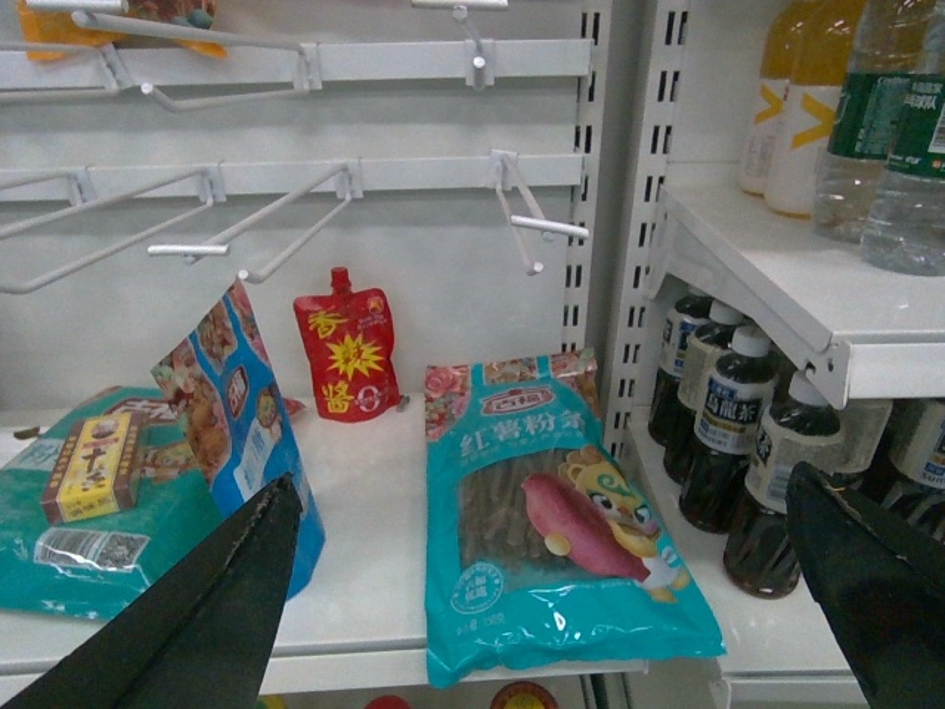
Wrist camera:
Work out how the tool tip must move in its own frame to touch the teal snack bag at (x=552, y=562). right 4.3 cm, down 27.4 cm and forward 22.7 cm
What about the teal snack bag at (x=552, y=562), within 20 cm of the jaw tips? no
